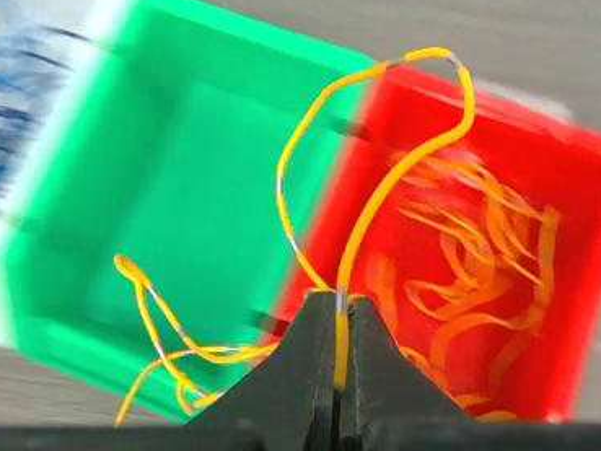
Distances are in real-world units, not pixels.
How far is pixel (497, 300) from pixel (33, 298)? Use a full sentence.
The distance of pixel (497, 300) from pixel (33, 298) is about 21.7 cm.
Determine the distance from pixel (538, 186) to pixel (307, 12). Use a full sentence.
Pixel (307, 12) lies at a distance from pixel (538, 186) of about 16.8 cm.
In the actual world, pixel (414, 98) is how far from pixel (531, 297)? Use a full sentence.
The vector from pixel (414, 98) to pixel (531, 297) has a length of 11.4 cm.
